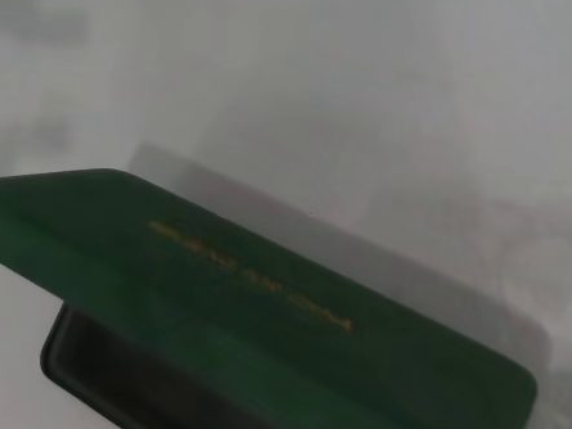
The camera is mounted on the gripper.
Operator: how far is it the surface at [230, 242] to the surface at [262, 275]
Robot: 24 millimeters.
Operator: camera to the surface at [329, 1] longer than camera to the surface at [153, 341]?
Robot: Yep.
Operator: Range to the surface at [230, 242]?
Robot: 243 millimeters.
Operator: From where this photo was taken, how far away is the surface at [262, 275]?
Robot: 224 millimeters.
Operator: What distance separates the surface at [374, 192] from the camera?
Robot: 261 millimeters.
Operator: Looking at this photo, what's the depth of the surface at [224, 279]?
Robot: 214 millimeters.
